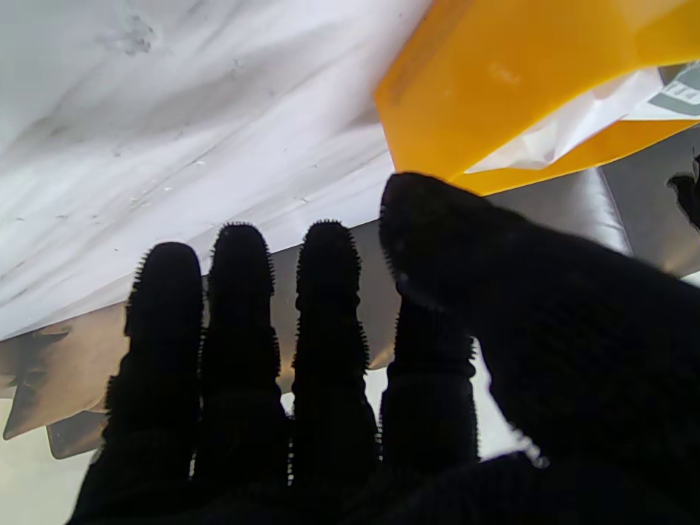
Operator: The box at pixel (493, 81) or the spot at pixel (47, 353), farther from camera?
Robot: spot at pixel (47, 353)
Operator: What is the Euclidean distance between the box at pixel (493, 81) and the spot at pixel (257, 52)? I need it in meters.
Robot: 0.078
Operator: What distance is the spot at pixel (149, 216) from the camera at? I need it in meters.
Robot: 0.247
